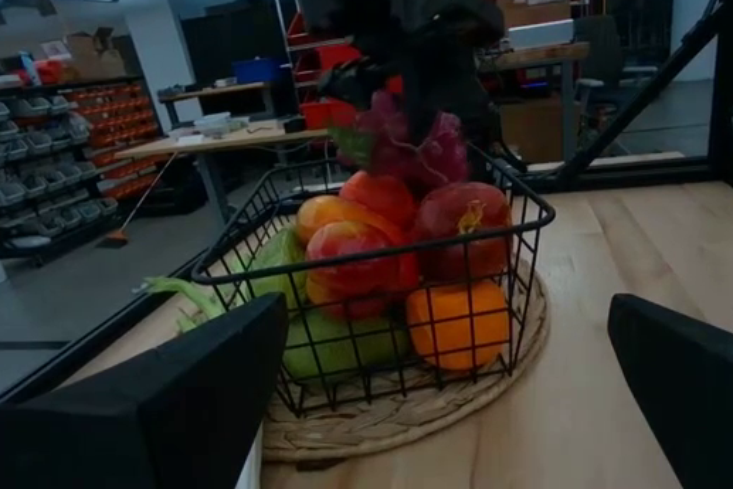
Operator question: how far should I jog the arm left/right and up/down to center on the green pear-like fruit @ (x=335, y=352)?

0.067 meters left / 0.129 meters down.

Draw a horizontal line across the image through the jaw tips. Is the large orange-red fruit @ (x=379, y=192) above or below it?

Above.

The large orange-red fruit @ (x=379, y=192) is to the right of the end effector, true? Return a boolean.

False

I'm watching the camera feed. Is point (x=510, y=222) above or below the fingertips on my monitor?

Above.

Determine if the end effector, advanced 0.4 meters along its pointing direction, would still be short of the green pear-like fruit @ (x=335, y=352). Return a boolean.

False

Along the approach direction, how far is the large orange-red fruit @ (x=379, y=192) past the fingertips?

About 0.250 meters.

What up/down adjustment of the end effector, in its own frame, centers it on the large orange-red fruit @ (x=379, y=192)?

0.032 meters down.

